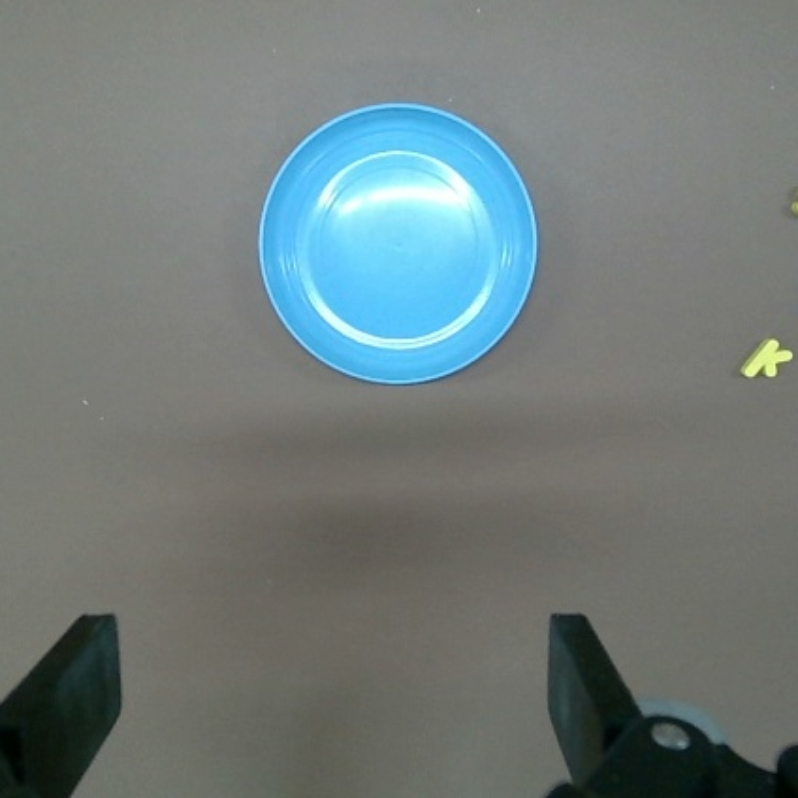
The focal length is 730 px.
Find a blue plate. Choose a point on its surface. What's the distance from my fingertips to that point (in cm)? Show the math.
Where the fingertips would meet: pixel (336, 630), depth ≈ 16.4 cm
Blue plate: pixel (399, 219), depth ≈ 53.2 cm
Ahead = object depth - fingertip depth = 53.2 - 16.4 = 36.8 cm
Right of the fingertips ≈ 2.3 cm
Down from the fingertips ≈ -16.1 cm
Total distance = √(ahead² + right² + down²) = √(36.8² + 2.3² + (-16.1)²) = 40.2 cm
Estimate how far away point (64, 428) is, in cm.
56.5
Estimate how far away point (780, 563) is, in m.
0.56
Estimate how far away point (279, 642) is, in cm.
58.1
